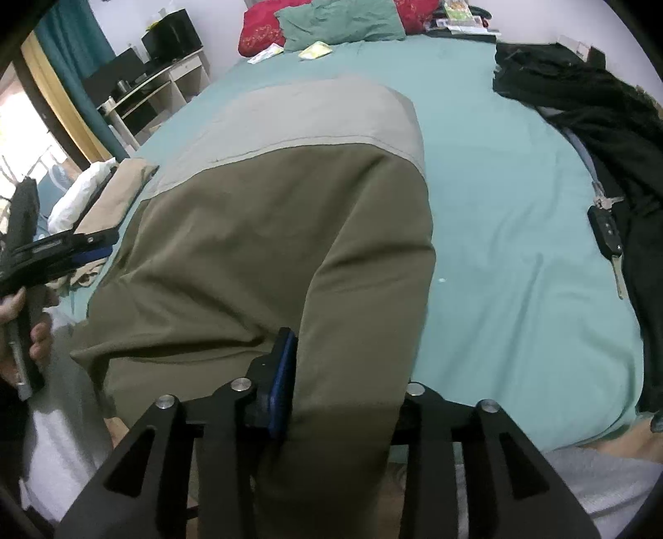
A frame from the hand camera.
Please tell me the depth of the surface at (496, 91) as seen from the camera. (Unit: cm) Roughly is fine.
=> 29 cm.
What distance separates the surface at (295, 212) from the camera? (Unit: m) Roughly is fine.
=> Estimated at 0.12 m.
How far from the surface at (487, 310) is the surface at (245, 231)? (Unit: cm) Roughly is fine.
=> They're about 15 cm apart.
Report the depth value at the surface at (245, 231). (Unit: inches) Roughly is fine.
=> It's 5 in away.
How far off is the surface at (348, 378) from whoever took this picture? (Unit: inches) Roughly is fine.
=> Estimated at 3 in.
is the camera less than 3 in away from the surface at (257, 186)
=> Nope.
